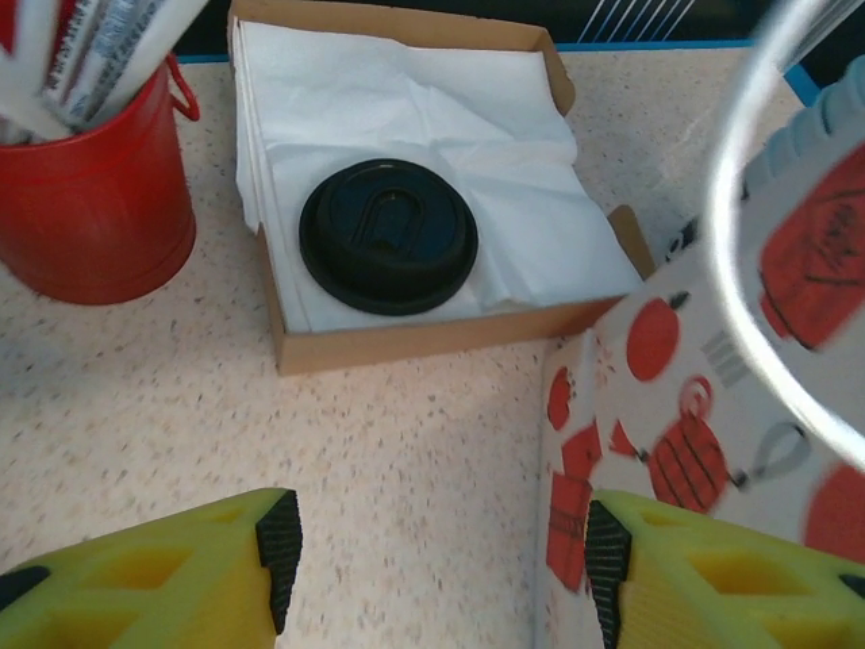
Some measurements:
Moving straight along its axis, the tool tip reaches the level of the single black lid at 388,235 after 17.6 cm.
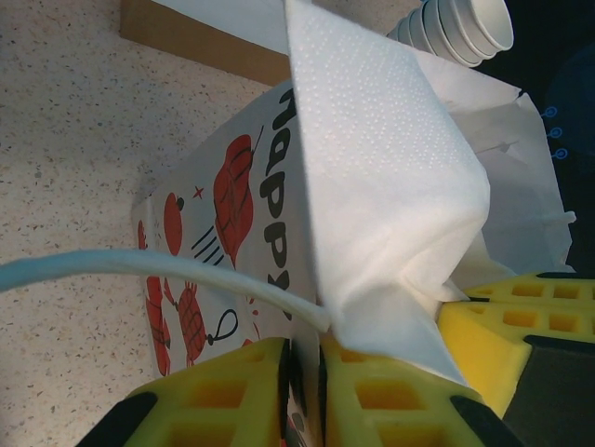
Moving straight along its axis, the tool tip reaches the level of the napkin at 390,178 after 1.5 cm.
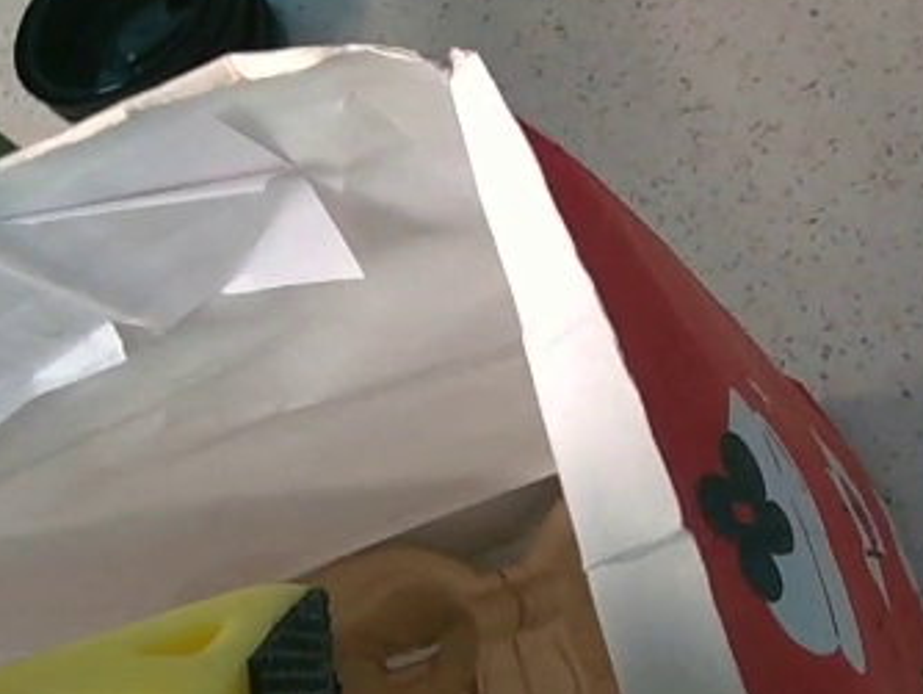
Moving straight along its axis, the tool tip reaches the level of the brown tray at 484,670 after 16.3 cm.
